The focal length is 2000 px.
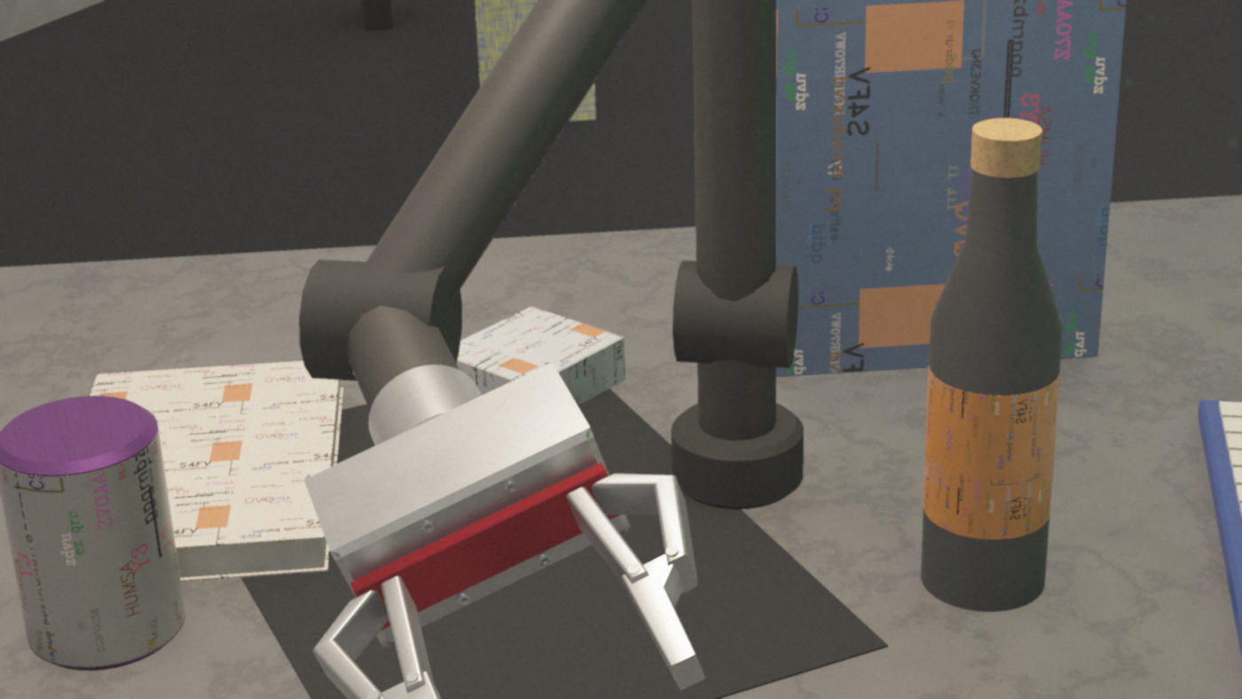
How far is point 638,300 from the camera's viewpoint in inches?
51.02

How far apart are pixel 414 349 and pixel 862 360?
427 millimetres

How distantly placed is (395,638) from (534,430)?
9.5cm

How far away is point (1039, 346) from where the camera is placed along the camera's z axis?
89.7 cm

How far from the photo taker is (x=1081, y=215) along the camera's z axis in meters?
1.158

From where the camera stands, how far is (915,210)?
114.9 cm

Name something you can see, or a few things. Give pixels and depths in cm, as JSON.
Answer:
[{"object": "can", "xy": [90, 531], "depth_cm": 89.6}]

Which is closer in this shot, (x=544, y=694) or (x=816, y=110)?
(x=544, y=694)

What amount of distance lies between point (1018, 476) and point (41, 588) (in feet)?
1.476

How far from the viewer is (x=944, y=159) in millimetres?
1137

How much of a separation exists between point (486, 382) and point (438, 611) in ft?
1.271

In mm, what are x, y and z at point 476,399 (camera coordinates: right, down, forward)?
(-56, 19, 777)

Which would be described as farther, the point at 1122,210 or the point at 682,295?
the point at 1122,210

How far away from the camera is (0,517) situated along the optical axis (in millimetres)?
1063

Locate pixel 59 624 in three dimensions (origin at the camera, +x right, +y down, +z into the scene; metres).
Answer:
(-0.257, 0.126, 0.916)

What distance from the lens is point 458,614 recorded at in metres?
0.962

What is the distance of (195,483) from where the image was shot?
104.6cm

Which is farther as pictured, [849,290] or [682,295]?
[849,290]
